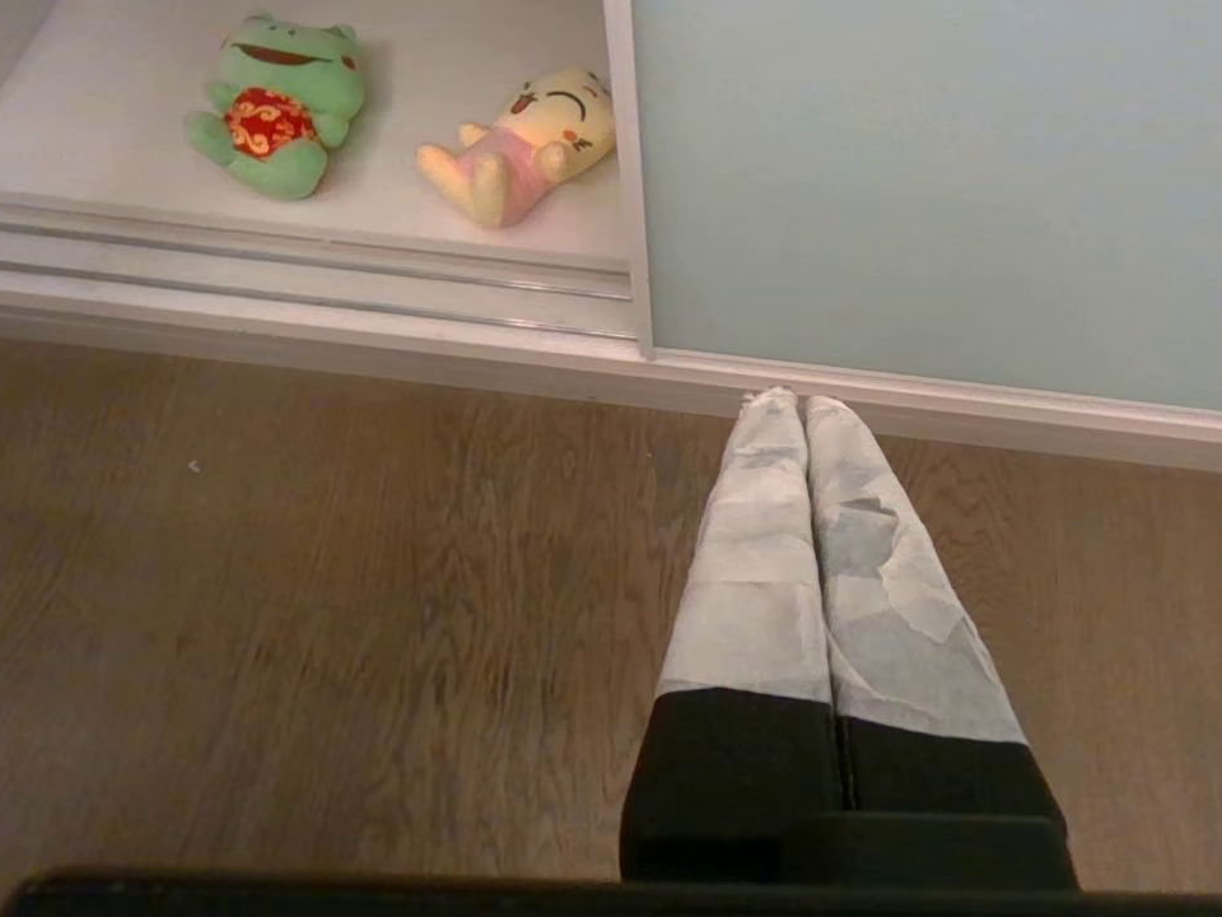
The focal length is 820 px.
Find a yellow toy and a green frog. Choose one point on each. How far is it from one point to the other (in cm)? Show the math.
Yellow toy: pixel (521, 145), depth ≈ 69.0 cm
Green frog: pixel (275, 102), depth ≈ 69.9 cm
Offset in the image plane ≈ 21.8 cm
Depth offset = 69.9 − 69.0 = 0.9 cm
Distance = √(offset in the image plane² + depth offset²) = √(21.8² + 0.9²) = 21.8 cm
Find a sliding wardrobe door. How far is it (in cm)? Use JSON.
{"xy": [1048, 192], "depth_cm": 48.5}
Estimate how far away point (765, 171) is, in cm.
49.1
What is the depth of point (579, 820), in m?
0.613
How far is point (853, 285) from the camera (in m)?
0.583
